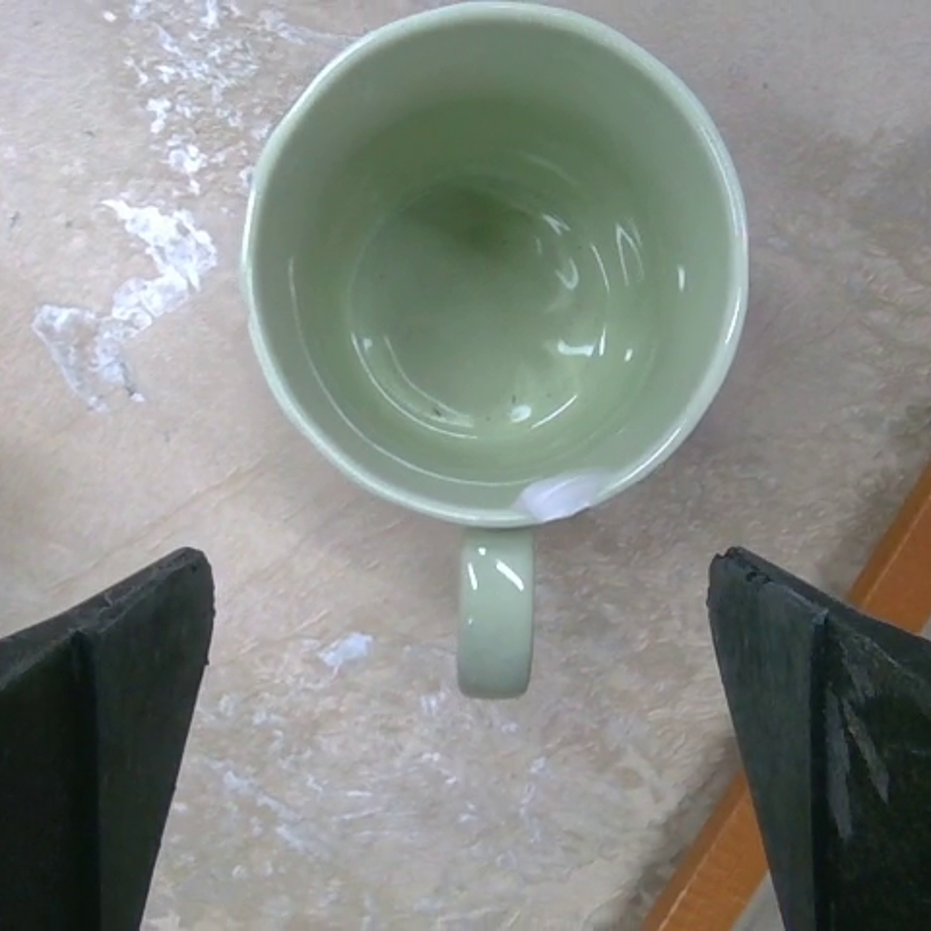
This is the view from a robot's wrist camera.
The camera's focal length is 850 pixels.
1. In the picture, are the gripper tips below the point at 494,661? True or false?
False.
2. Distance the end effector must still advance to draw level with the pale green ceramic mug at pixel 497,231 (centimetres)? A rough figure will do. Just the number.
11
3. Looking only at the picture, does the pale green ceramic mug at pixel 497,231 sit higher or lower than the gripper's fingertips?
Higher.
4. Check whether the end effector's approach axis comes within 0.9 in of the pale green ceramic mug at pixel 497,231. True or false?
True.
